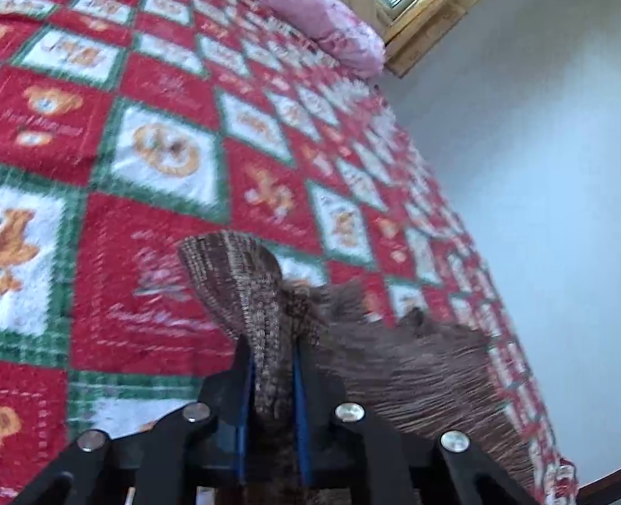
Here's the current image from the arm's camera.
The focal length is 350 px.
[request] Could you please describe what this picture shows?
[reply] A black gripper is holding a piece of brown textured fabric over a surface covered with a red, white and green patterned cloth decorated with teddy bears, with a pink item near the top.
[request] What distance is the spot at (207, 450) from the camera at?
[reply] 6.8 centimetres
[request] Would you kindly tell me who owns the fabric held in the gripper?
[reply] I'm sorry, but the photo can't show who owns it.
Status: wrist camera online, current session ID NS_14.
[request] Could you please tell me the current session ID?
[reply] It is NS_14.
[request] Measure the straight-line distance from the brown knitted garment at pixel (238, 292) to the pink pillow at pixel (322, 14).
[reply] 126.4 centimetres
